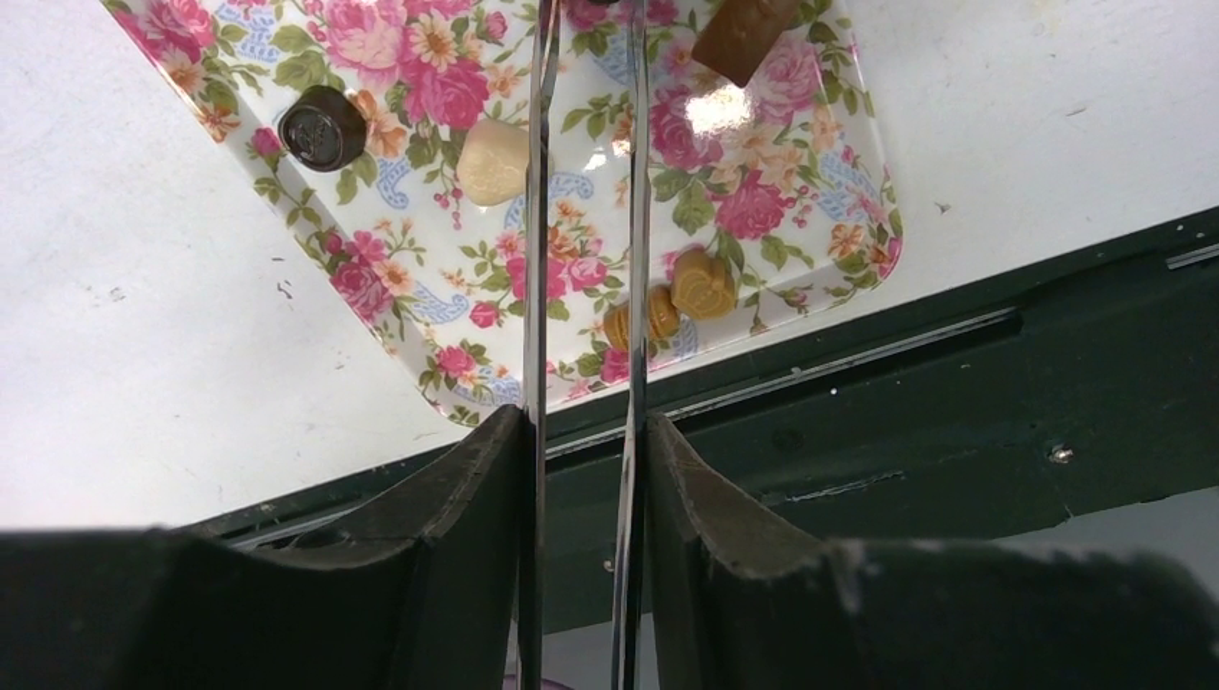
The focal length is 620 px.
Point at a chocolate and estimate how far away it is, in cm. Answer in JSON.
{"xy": [324, 128], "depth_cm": 22.1}
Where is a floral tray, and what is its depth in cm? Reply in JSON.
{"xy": [772, 190], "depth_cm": 23.6}
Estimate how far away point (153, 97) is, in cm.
23.4
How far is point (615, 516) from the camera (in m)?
0.35
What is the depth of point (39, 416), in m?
0.34
